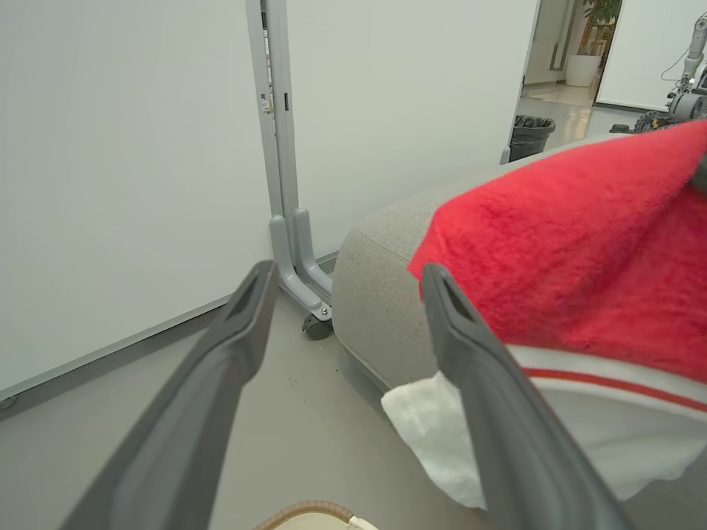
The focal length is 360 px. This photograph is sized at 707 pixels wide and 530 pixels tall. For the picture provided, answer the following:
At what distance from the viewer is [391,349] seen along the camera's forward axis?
53.0 cm

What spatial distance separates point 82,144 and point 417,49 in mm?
776

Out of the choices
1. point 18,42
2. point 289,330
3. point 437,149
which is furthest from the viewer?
point 437,149

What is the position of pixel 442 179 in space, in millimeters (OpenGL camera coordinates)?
(297, 284, -1191)

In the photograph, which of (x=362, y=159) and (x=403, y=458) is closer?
(x=403, y=458)

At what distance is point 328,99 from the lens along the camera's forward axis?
0.786m

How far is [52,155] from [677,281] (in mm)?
705

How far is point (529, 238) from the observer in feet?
0.391

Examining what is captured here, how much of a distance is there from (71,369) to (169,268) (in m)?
0.260

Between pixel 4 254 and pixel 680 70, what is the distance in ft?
14.089

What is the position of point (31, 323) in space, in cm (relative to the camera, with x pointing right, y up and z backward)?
(-54.8, -10.1, -58.0)

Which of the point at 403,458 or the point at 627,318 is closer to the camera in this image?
the point at 627,318

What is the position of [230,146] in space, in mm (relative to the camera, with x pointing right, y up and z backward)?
(-239, 233, -692)

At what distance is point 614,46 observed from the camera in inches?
126.52

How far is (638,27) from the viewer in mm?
3026

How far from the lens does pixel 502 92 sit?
121.3 centimetres

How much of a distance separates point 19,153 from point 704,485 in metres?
0.869

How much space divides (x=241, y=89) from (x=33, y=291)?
50.2 cm

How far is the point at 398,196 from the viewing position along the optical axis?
1.080m

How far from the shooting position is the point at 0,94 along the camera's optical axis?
44.2 cm

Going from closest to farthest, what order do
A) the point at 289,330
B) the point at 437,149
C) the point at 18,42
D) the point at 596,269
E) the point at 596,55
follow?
the point at 596,269 → the point at 18,42 → the point at 289,330 → the point at 437,149 → the point at 596,55

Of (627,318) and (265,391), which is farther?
(265,391)

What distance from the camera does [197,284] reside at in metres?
0.764
